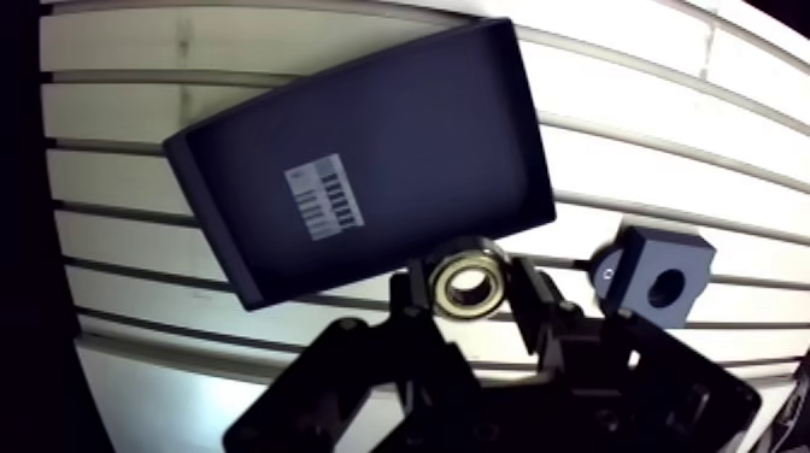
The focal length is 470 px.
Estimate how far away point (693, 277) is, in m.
0.296
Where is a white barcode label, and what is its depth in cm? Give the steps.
Pixel: (316, 180)
Edges: (310, 161), (337, 232)
Span in pixels = √((337 - 310)² + (232 - 161)²) = 76 px
Real span ≈ 4.9 cm
Depth = focal length · real span / span in pixels = 470 · 4.9 / 76 = 30.3 cm
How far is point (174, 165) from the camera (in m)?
0.250
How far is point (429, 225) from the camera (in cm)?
29.6
